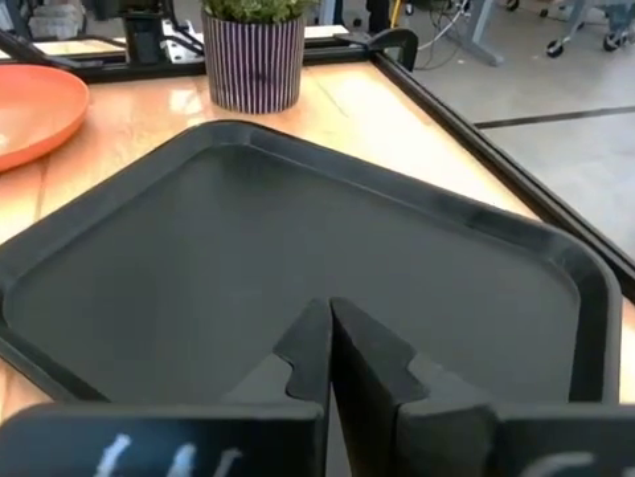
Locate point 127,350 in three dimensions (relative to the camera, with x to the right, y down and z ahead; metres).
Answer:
(-0.136, 0.080, 0.294)

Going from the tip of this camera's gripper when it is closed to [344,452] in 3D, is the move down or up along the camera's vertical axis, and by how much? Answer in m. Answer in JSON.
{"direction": "down", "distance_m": 0.112}

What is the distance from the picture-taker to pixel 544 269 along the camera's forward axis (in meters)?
0.395

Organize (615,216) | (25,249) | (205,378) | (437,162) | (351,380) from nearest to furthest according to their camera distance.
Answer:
(351,380), (205,378), (25,249), (437,162), (615,216)

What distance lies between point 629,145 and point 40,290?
2677 mm

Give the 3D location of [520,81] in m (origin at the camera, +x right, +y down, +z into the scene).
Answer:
(1.252, -0.975, 2.738)

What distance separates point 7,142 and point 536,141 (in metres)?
2.310

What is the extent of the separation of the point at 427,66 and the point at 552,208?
2661 millimetres

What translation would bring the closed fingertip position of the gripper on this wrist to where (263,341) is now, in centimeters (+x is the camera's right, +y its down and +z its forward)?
(-4.2, 5.6, 20.2)

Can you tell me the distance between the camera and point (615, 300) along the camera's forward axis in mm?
346

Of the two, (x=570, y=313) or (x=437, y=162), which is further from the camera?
(x=437, y=162)

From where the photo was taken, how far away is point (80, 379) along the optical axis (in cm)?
27.3

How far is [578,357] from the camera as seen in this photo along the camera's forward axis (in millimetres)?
327

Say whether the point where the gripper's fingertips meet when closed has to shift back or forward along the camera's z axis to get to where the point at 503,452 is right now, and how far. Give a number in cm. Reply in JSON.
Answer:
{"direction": "back", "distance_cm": 7.3}

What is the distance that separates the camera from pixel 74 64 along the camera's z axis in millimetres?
568

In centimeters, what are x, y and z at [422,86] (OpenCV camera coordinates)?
(14.7, -21.4, 61.4)

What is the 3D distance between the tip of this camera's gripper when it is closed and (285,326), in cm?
22.1

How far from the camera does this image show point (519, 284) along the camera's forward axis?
37.9 centimetres

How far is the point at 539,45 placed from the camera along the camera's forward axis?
10.524 ft

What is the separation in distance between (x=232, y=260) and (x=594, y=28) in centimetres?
420.0

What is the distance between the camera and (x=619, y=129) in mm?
2362

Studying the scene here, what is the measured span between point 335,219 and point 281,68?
22.5cm

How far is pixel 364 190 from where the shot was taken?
45.8 centimetres

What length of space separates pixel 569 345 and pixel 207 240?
306 mm

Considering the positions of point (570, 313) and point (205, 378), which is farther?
point (570, 313)

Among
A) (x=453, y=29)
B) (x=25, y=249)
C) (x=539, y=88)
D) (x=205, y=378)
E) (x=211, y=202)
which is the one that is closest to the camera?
(x=205, y=378)

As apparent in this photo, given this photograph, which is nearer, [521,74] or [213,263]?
[213,263]
